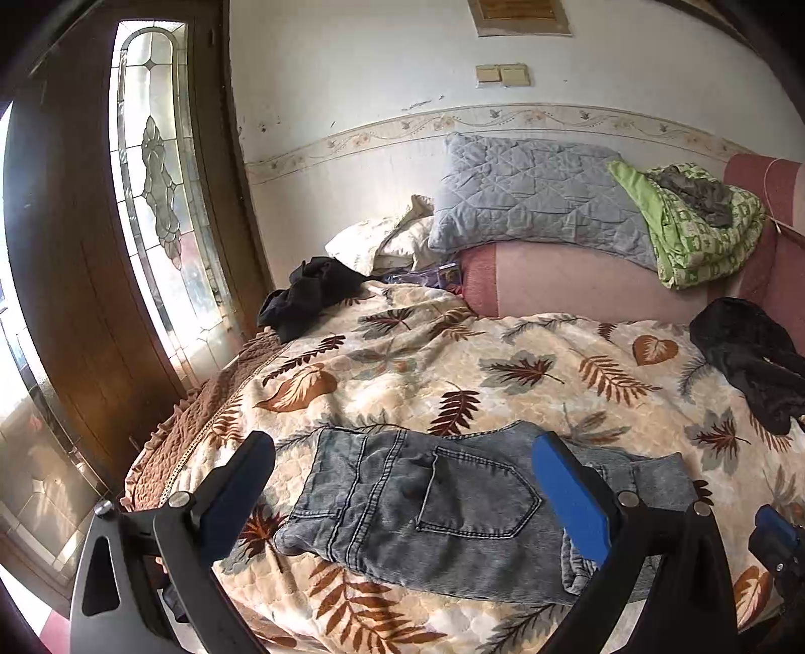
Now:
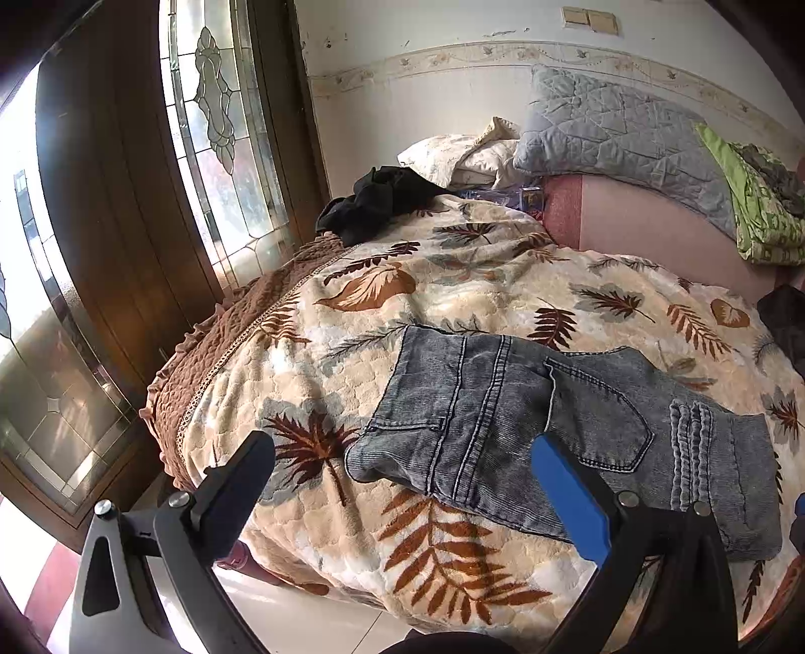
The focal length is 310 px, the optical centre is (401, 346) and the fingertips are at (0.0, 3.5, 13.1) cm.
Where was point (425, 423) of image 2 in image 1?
[327, 513]
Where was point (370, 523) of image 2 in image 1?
[302, 584]
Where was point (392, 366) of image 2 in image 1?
[311, 464]
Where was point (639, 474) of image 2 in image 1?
[521, 537]
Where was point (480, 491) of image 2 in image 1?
[364, 561]
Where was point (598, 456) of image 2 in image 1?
[476, 528]
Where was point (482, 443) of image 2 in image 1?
[367, 527]
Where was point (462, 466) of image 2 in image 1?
[350, 544]
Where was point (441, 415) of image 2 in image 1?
[339, 506]
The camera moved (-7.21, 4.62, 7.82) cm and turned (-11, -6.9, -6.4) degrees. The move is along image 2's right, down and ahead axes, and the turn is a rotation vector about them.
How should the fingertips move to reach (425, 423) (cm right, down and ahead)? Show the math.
Match in image 1: (327, 513)
Lens distortion: too large to triangulate
Depth by eye ≈ 22.7 cm
Right of the camera ≈ 1.8 cm
Down from the camera ≈ 5.8 cm
From the fingertips = (right, down, depth) - fingertips = (1.8, 5.8, 22.7) - (0.0, 3.5, 13.1) = (1.8, 2.3, 9.6) cm
Would closing now pinch that exact spot? no
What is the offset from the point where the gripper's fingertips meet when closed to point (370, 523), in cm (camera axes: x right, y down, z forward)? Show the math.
Match in image 1: (302, 584)
Lens distortion: too large to triangulate
Depth by eye ≈ 22.1 cm
Right of the camera ≈ -2.5 cm
Down from the camera ≈ 14.4 cm
From the fingertips = (right, down, depth) - fingertips = (-2.5, 14.4, 22.1) - (0.0, 3.5, 13.1) = (-2.5, 10.9, 9.0) cm
Would closing now pinch that exact spot? no
